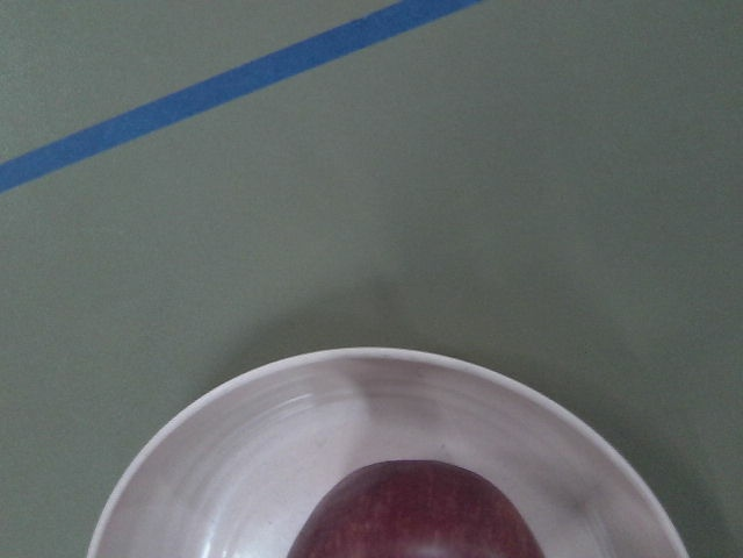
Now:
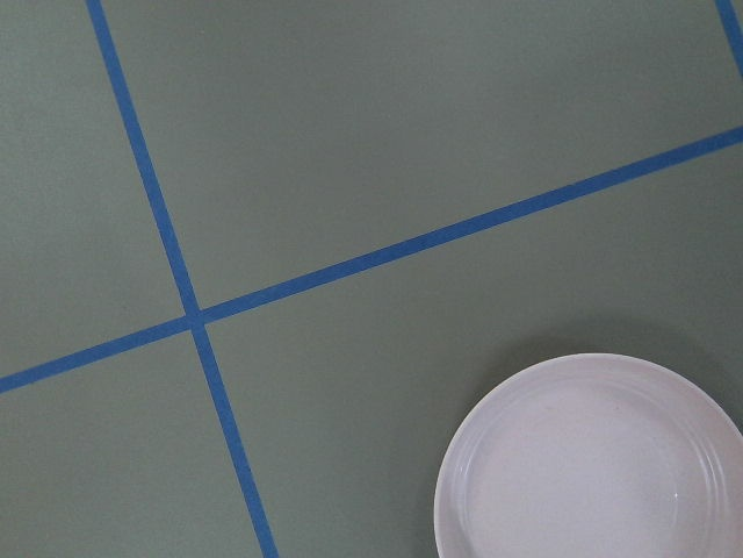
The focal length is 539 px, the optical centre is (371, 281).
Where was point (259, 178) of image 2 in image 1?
out of view
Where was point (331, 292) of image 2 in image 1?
out of view
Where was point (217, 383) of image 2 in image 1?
out of view
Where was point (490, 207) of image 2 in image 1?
[208, 69]
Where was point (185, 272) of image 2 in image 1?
out of view
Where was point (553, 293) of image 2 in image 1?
[325, 231]
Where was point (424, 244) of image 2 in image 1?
[95, 144]
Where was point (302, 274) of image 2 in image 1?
out of view
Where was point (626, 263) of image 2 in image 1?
[463, 170]
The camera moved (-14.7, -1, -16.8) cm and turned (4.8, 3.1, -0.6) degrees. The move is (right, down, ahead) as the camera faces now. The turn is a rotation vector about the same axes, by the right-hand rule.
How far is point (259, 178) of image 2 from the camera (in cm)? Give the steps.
Match in image 1: out of view, so can't triangulate
Depth by eye ~ 36.9 cm
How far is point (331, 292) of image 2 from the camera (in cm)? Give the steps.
Match in image 1: out of view, so can't triangulate
Depth by eye ~ 36.6 cm
